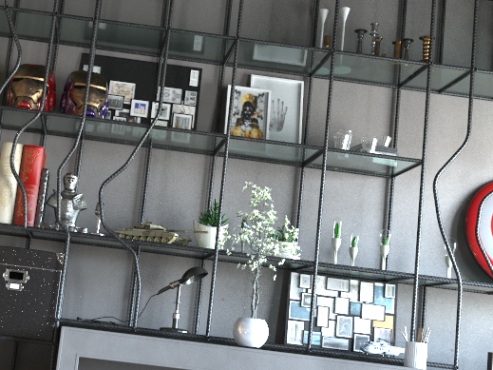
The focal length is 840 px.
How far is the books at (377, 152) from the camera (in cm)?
506.8
